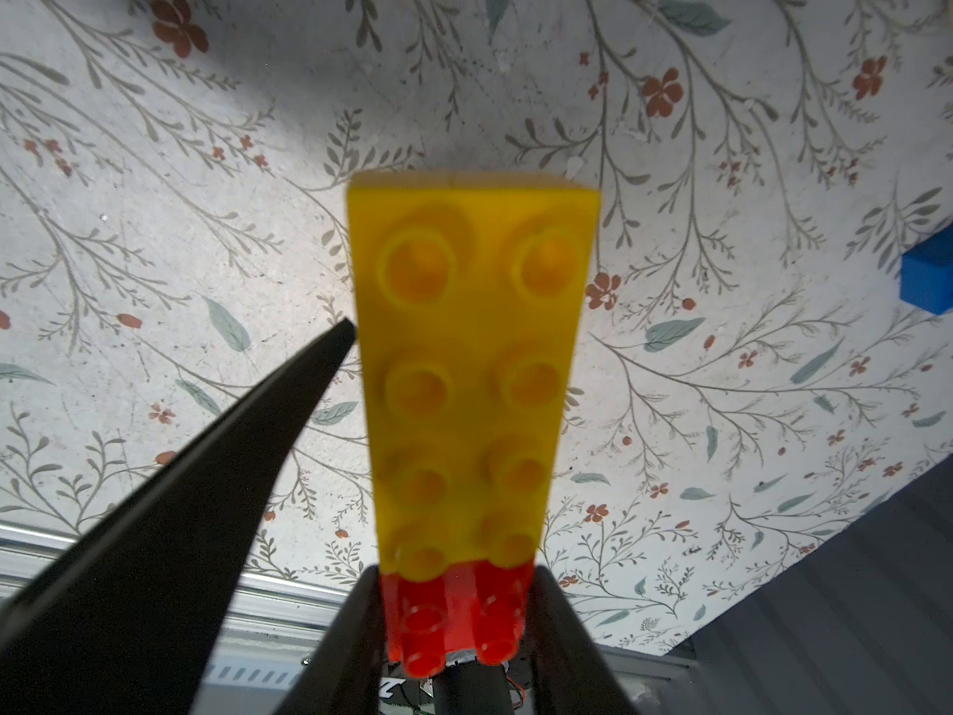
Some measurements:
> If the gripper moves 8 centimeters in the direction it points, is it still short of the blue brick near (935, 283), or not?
Yes.
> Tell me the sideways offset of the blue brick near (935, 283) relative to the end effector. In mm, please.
Right: 242 millimeters.
